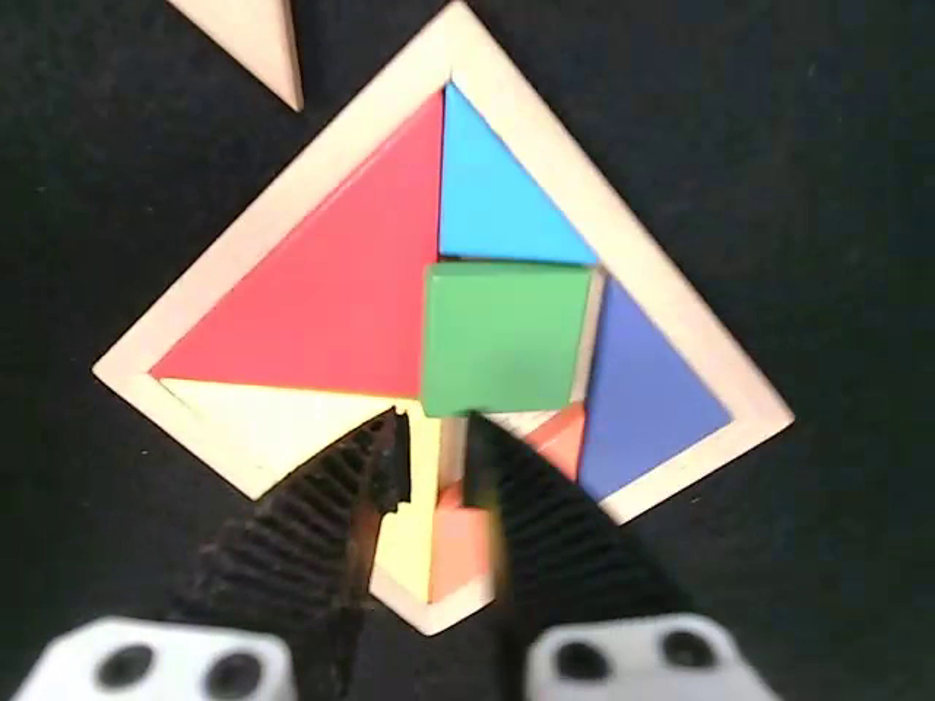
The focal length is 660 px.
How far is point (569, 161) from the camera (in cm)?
14.0
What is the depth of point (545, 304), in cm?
14.6
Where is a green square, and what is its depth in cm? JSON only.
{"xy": [504, 336], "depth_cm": 14.9}
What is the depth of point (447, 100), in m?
0.134
